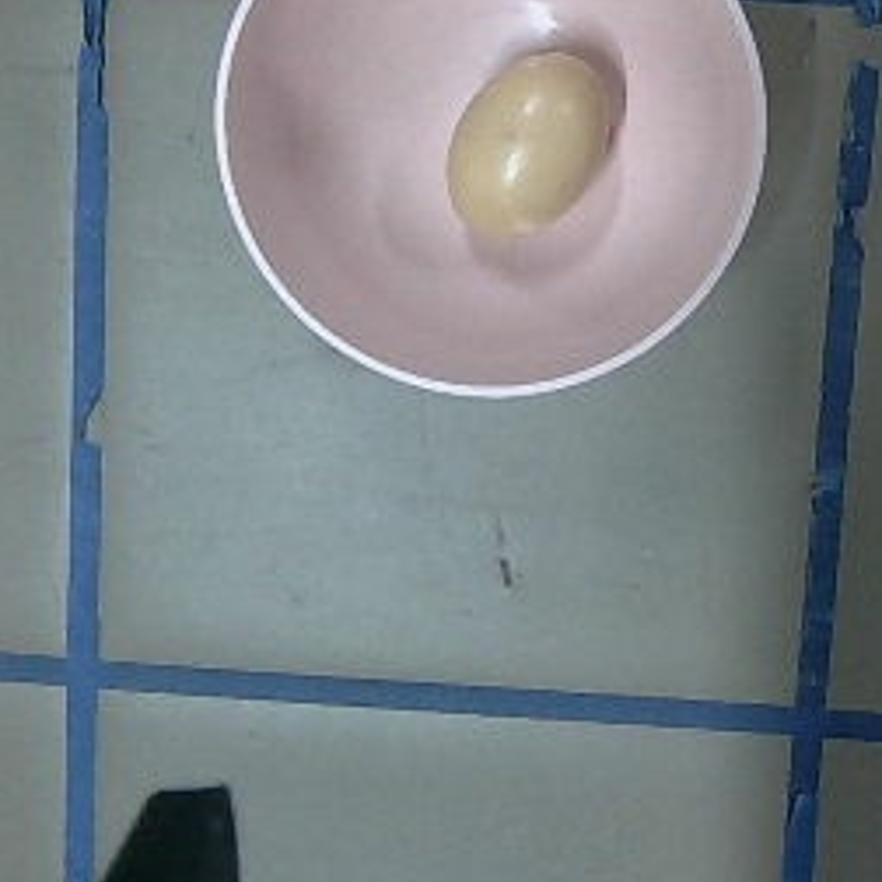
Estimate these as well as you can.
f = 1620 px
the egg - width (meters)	0.06
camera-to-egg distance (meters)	0.46
